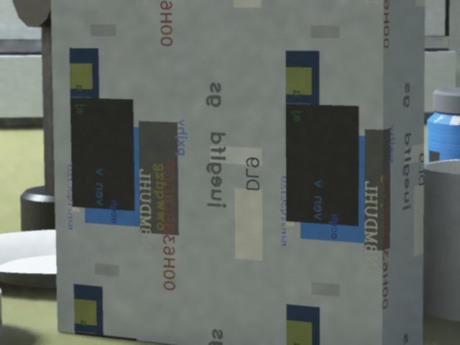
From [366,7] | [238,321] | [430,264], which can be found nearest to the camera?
[366,7]

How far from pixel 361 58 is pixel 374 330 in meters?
0.136

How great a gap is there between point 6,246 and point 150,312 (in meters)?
0.282

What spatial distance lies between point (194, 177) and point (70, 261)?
9.4 centimetres

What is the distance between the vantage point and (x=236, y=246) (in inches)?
31.63

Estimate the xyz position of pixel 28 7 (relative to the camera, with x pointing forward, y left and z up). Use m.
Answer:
(1.179, 0.153, 0.126)

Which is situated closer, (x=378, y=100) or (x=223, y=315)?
(x=378, y=100)

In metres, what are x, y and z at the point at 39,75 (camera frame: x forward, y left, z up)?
(2.136, 0.263, 0.133)

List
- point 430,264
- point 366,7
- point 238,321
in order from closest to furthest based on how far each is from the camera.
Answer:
point 366,7
point 238,321
point 430,264

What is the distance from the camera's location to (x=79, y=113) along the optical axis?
840mm

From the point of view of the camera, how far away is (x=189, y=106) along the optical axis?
80.8 centimetres

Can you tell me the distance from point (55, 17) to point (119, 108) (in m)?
0.063

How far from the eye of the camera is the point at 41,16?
116.4 centimetres

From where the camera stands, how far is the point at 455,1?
88.60 inches

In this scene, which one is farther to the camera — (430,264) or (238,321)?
(430,264)

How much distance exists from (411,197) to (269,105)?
88 millimetres

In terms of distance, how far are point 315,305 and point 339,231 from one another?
41 millimetres

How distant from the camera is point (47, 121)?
3.911ft

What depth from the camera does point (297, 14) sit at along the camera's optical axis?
0.773 m

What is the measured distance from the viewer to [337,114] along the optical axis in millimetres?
769

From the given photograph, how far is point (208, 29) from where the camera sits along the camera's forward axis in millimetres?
798

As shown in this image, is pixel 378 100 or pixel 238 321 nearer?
pixel 378 100

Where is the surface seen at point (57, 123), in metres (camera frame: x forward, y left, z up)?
(0.847, 0.094, 0.027)
